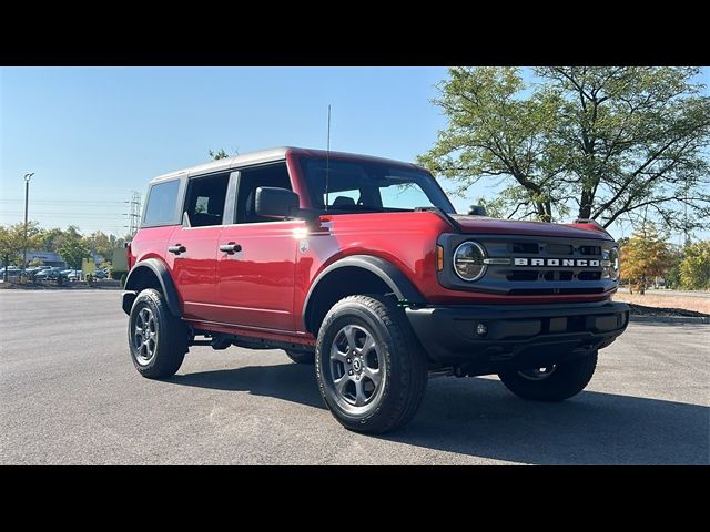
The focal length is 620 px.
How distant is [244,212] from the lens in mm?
5797

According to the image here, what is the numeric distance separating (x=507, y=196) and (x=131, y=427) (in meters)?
19.0

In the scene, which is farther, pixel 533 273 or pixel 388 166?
pixel 388 166

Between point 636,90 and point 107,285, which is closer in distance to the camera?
point 636,90

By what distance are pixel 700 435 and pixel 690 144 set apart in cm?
1889

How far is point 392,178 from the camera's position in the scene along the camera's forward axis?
229 inches

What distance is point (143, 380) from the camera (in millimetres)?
6312

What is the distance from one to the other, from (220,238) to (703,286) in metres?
82.4

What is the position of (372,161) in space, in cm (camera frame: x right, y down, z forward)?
(16, -98, 579)

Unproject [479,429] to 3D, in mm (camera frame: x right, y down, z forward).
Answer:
(898, 1178, 4449)

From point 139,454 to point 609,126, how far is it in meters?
19.5

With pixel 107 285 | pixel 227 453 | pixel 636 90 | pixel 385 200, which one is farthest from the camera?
pixel 107 285

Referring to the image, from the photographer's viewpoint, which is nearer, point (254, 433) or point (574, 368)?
point (254, 433)

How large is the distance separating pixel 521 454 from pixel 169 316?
12.9 ft

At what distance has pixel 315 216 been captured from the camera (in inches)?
189

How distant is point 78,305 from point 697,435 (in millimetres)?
20348

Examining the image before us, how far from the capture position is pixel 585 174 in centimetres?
1962

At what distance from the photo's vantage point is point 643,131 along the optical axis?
1983cm

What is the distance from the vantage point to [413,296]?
401 centimetres

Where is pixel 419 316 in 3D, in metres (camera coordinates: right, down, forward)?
(0.41, 0.32, 3.91)

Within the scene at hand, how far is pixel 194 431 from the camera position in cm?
423

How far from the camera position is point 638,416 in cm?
494

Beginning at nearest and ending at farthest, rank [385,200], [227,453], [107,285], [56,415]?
[227,453], [56,415], [385,200], [107,285]
